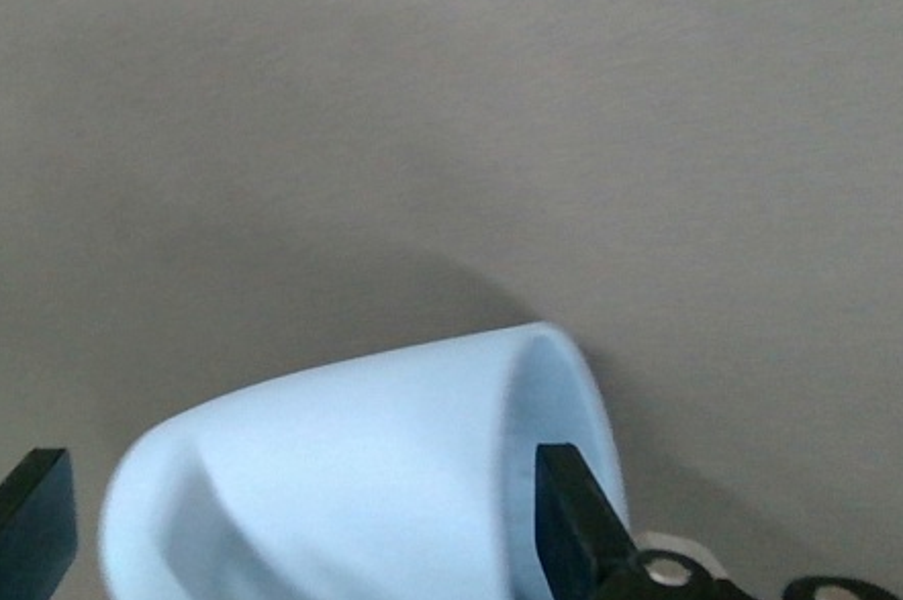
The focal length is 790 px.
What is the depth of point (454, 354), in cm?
16.5
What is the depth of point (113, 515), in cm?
17.0
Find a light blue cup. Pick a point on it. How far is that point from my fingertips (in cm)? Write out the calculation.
Where the fingertips would meet: at (308, 497), depth ≈ 16.4 cm
Light blue cup: at (325, 521), depth ≈ 14.5 cm
Forward = object depth - fingertip depth = 14.5 - 16.4 = -1.9 cm
Right of the fingertips ≈ 0.4 cm
Down from the fingertips ≈ -0.3 cm
Total distance = sqrt(forward^2 + right^2 + down^2) = sqrt((-1.9)^2 + 0.4^2 + (-0.3)^2) = 2.0 cm
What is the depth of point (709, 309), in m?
0.179
